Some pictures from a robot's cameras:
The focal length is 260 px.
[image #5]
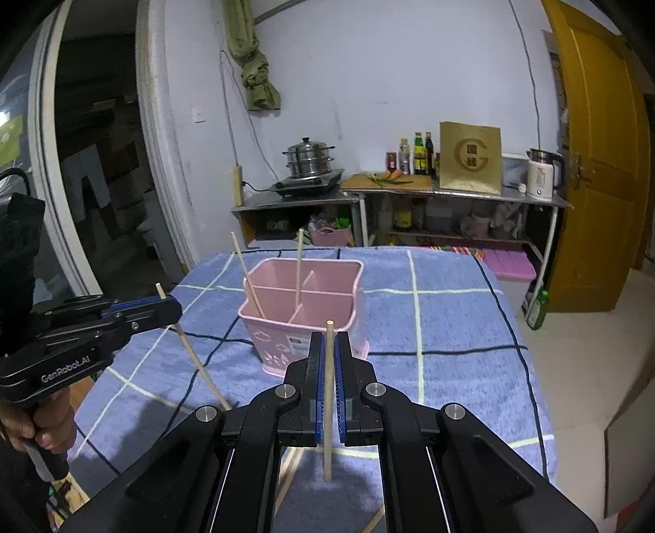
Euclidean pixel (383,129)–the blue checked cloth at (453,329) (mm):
1381
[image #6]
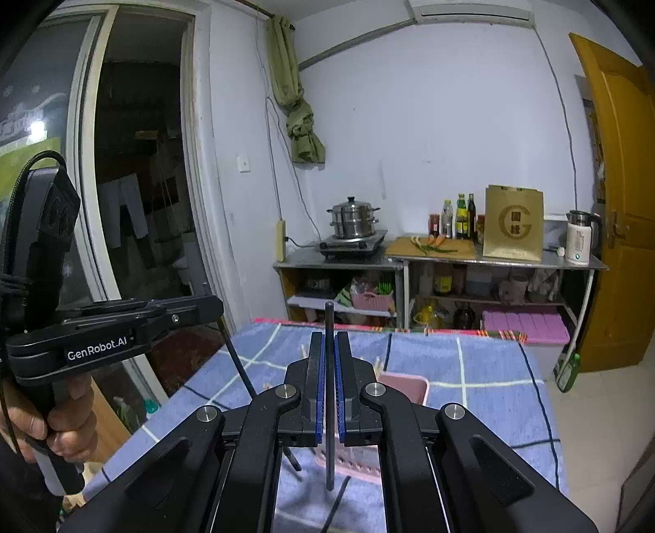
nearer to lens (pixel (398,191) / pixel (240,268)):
pixel (240,268)
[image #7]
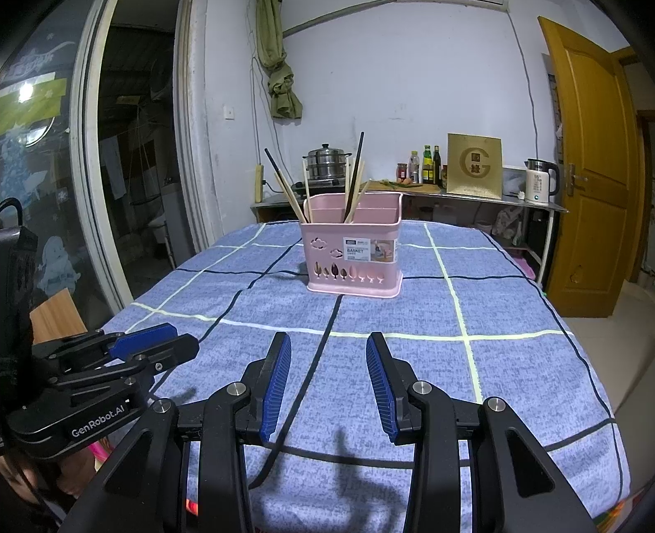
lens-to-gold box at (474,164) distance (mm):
1014
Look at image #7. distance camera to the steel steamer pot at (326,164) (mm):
1414
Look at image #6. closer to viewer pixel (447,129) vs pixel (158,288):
pixel (447,129)
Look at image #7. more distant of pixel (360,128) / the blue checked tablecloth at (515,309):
pixel (360,128)
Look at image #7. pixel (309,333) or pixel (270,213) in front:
pixel (309,333)
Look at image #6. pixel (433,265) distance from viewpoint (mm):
1398
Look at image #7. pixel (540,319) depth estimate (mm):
251
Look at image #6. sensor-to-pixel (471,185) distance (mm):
1273
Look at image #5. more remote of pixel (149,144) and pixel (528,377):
pixel (149,144)
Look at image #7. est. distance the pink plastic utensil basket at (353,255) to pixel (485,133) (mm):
1587
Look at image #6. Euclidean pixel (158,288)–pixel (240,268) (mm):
2614
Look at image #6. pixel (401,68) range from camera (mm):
1193
